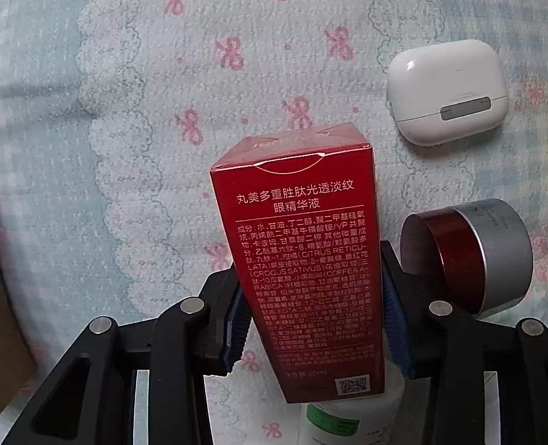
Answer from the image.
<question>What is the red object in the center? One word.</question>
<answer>Box</answer>
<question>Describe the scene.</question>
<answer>A black gripper is around a red box with printed Chinese text, above a pale blue and white patterned cloth. A white earbud case and a red and silver cylindrical object lie to the right. A white object with a green label is partly visible below the box.</answer>
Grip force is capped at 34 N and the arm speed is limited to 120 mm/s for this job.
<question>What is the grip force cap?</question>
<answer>34 N</answer>
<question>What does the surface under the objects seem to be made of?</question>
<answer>It seems to be made of fabric.</answer>
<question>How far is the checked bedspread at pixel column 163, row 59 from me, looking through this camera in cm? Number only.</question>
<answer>11.4</answer>
